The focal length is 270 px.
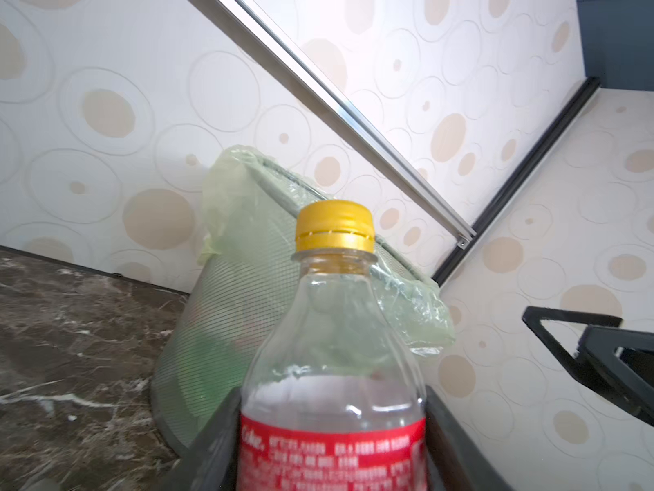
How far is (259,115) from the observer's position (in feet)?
1.507

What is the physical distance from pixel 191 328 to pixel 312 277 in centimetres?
24.7

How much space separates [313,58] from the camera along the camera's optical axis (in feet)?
1.477

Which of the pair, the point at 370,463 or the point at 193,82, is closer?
the point at 370,463

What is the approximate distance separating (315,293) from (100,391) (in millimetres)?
346

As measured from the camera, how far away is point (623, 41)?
25.16 inches

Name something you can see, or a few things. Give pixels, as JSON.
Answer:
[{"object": "red-labelled bottle", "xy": [334, 341]}]

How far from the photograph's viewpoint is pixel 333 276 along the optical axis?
0.292ft

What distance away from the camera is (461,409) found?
74.2cm

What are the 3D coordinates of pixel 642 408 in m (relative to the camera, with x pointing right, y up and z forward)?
(0.189, -0.091, 0.161)

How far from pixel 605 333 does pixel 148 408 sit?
1.384ft

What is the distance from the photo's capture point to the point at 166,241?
19.25 inches

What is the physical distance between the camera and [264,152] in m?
0.493

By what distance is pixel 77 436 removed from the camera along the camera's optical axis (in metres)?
0.258

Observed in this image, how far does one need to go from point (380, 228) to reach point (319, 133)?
28.9cm

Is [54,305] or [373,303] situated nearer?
[373,303]

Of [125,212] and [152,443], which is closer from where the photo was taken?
[152,443]

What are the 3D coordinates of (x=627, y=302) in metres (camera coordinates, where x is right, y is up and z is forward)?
(0.654, -0.115, 0.587)
